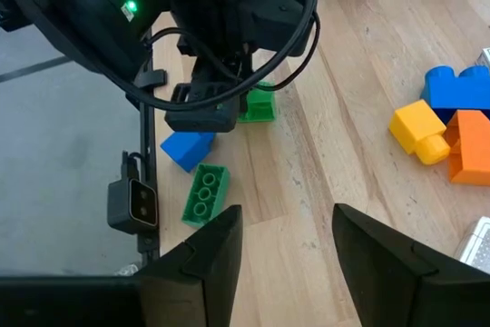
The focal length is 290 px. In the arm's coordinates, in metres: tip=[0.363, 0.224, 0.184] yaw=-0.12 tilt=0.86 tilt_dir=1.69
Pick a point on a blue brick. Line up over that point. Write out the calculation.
Blue brick: at (471, 91)
Spot straight below the gripper: (322, 272)
Error right in the picture ≈ 0.157 m
Error up in the picture ≈ 0.155 m
Picture right, in the arm's axes = (cos(yaw), sin(yaw)) = (cos(-0.12), sin(-0.12)) = (0.993, -0.120)
Picture up, in the arm's axes = (-sin(yaw), cos(yaw)) = (0.120, 0.993)
Move = error right × picture right + error up × picture up = 0.157 × (0.993, -0.120) + 0.155 × (0.120, 0.993) = (0.175, 0.135) m
Target = tip + move = (0.363, 0.224) + (0.175, 0.135) = (0.538, 0.359) m
Distance to move = √(0.175² + 0.135²) = 0.221 m
Lined up before moving (within 0.02 m)? 0.221 ≥ 0.02, so no
